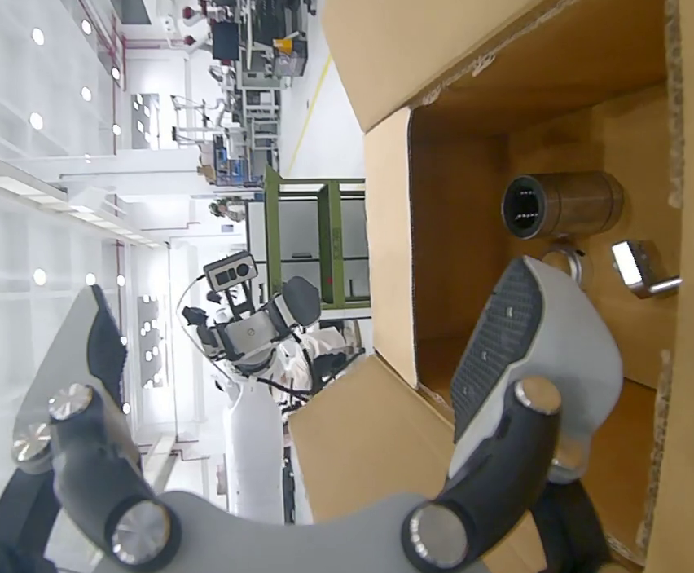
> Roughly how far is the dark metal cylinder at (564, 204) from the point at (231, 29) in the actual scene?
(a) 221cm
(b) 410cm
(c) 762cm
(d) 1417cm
(b) 410cm
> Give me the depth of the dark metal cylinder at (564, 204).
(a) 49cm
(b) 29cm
(b) 29cm
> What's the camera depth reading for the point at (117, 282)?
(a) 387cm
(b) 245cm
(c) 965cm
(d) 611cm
(d) 611cm
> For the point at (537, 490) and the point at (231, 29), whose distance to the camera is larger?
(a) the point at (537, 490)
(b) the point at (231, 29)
(b) the point at (231, 29)
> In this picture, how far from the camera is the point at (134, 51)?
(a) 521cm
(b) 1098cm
(a) 521cm
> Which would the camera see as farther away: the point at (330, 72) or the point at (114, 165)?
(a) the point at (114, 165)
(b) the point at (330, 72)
(a) the point at (114, 165)
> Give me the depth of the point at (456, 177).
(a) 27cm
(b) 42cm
(b) 42cm
